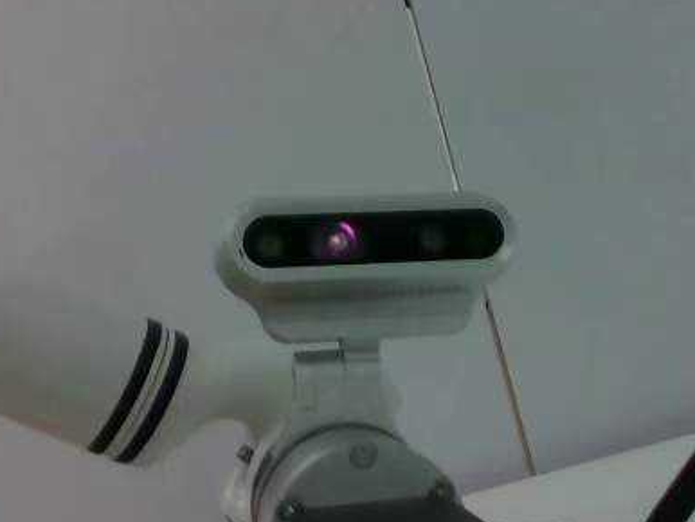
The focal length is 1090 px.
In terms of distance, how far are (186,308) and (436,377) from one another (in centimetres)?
18.1

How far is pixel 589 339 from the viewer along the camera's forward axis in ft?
2.533

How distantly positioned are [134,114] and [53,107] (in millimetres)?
50

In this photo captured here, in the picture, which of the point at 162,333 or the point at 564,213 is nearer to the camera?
the point at 162,333

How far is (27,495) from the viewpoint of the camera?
791mm

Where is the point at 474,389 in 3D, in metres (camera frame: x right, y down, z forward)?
(0.091, 0.093, 0.780)

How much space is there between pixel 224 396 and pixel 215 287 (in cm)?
35.0

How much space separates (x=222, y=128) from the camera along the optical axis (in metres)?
0.730

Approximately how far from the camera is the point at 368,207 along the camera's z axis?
0.997 ft

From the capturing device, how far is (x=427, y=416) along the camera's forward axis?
2.575 feet

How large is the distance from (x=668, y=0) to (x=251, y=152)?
0.295m

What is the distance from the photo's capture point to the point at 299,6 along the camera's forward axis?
2.336 ft

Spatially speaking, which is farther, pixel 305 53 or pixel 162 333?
pixel 305 53

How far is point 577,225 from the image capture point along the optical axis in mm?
751

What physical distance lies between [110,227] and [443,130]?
0.231 m

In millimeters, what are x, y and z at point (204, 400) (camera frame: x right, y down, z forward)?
(-53, 52, 410)

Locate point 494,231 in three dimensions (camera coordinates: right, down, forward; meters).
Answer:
(0.042, -0.009, 0.308)

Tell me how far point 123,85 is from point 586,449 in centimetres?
41.1

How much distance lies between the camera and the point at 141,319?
0.424 m

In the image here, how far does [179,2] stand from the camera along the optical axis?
71.1 cm

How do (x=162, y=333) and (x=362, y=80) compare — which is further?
(x=362, y=80)
